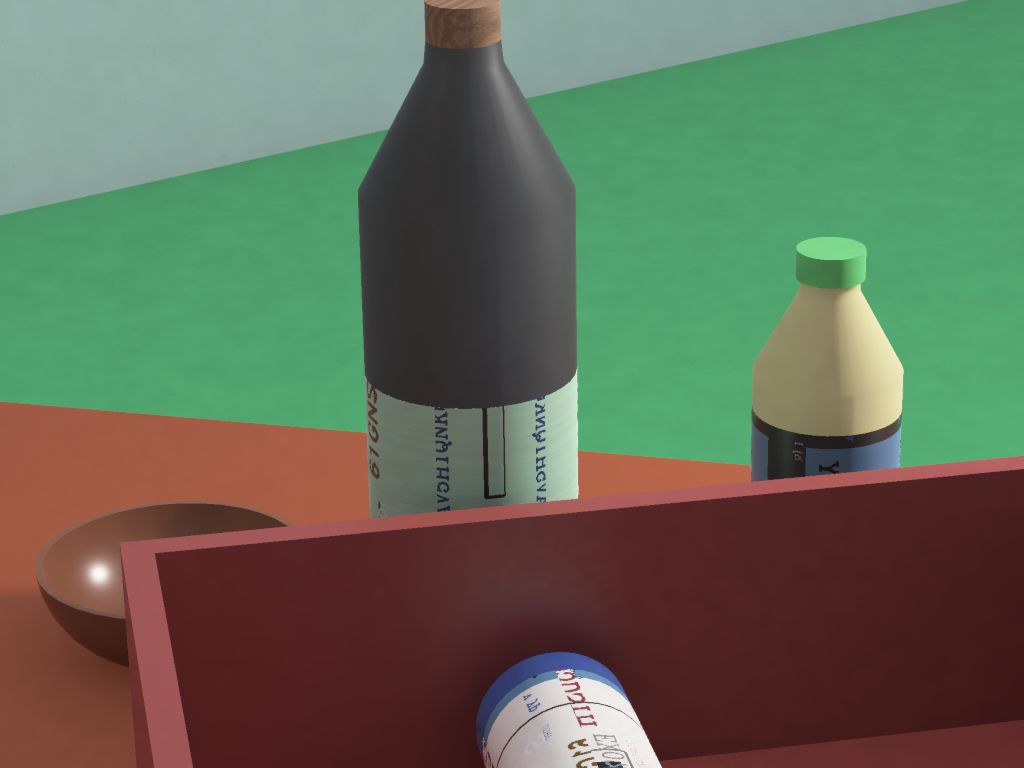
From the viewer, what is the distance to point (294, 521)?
1.394 metres

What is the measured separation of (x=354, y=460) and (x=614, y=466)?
5.32 inches

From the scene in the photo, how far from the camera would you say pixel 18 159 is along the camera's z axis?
383.8cm

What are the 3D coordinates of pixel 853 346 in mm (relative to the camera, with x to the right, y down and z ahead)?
(146, -16, 1204)

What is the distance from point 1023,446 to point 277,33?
142.6cm

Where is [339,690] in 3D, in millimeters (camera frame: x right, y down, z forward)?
(-69, 122, 1124)

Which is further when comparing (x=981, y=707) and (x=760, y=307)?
(x=760, y=307)

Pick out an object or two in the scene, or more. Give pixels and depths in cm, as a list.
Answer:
- bottle (468,287): 110.4 cm

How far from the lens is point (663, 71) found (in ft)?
14.608

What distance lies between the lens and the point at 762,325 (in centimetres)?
341.7

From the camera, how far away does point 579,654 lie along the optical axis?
1.139m

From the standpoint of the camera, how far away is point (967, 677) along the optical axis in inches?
46.41

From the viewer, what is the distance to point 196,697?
1113 mm

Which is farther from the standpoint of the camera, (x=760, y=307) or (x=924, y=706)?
(x=760, y=307)

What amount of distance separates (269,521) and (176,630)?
20.1 cm

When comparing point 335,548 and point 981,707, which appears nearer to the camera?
point 335,548

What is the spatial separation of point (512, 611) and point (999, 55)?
3525 millimetres

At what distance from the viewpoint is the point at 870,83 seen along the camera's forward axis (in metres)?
4.372
